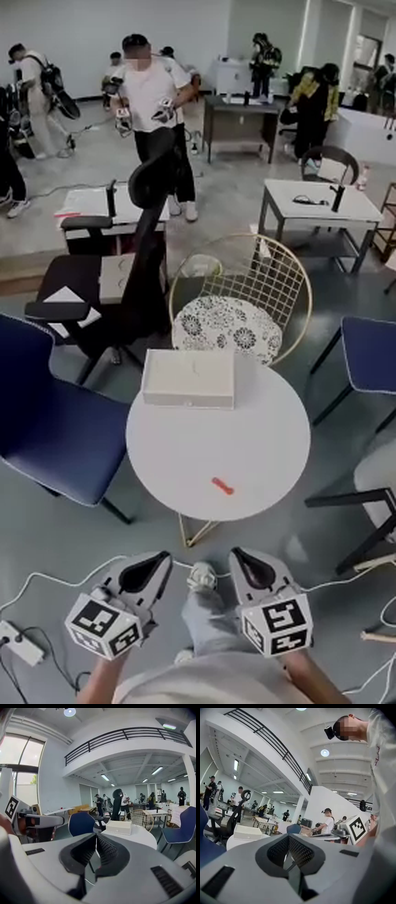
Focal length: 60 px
The distance separating the box at x=247, y=832 and pixel x=315, y=796 is roughly 4.26m.
By my estimate, the box at x=247, y=832 is 0.34m from the camera.
Comparing how far pixel x=313, y=802 and pixel x=287, y=770 are from the camera, the farther is pixel x=313, y=802.
